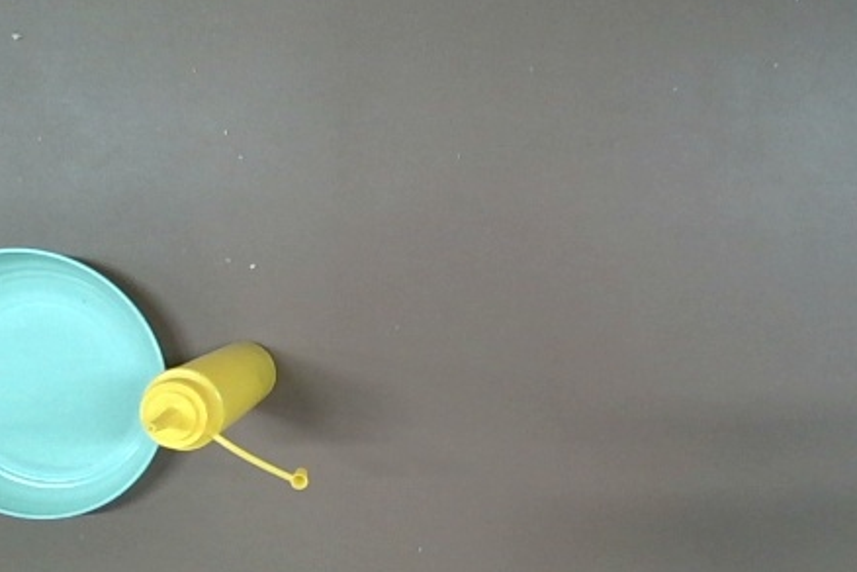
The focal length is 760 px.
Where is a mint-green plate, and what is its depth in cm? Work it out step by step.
Pixel: (26, 359)
Edge pixels: (13, 514), (37, 251)
Apparent span = √((37 - 13)² + (514 - 251)²) = 264 px
True span ≈ 19.6 cm
Depth = focal length × true span / apparent span = 760 × 19.6 / 264 = 56.4 cm
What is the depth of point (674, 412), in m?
0.570
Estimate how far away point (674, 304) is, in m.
0.557
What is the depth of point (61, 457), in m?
0.569
